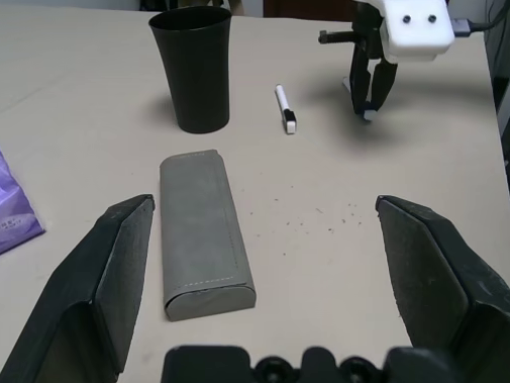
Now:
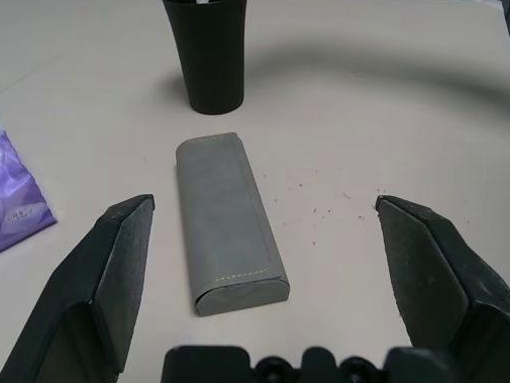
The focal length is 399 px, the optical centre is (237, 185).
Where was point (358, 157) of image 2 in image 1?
[333, 173]
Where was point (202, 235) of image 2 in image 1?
[176, 244]
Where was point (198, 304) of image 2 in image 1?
[168, 309]
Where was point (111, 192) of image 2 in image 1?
[98, 205]
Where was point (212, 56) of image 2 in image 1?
[197, 78]
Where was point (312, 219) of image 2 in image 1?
[285, 231]
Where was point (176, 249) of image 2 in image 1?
[154, 258]
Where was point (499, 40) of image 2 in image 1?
[476, 65]
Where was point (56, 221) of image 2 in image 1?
[43, 231]
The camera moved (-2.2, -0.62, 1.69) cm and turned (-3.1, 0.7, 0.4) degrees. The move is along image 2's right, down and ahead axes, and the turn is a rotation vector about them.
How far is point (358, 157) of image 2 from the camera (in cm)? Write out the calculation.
Match in image 1: (333, 173)
Lens distortion: small
Without the rotation = (333, 173) rotated by (3.1, -0.7, -0.4) degrees = (328, 151)
Shift in x = 328 - 358 = -30 px
Pixels from centre = 328 - 237 = 91 px
Depth = (focal length * move right - pixels from centre * move ahead) / shift = (399 * (-2.2) - 91 * 1.69) / (-30) = (-877.8 - 153.79) / (-30) = -1031.59 / (-30) = 34.4 cm
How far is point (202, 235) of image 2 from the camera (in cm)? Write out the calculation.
Match in image 1: (176, 244)
Lens distortion: small
Without the rotation = (176, 244) rotated by (3.1, -0.7, -0.4) degrees = (172, 223)
Shift in x = 172 - 202 = -30 px
Pixels from centre = 172 - 237 = -65 px
Depth = (focal length * move right - pixels from centre * move ahead) / shift = (399 * (-2.2) - (-65) * 1.69) / (-30) = (-877.8 - (-109.85)) / (-30) = -767.95 / (-30) = 25.6 cm
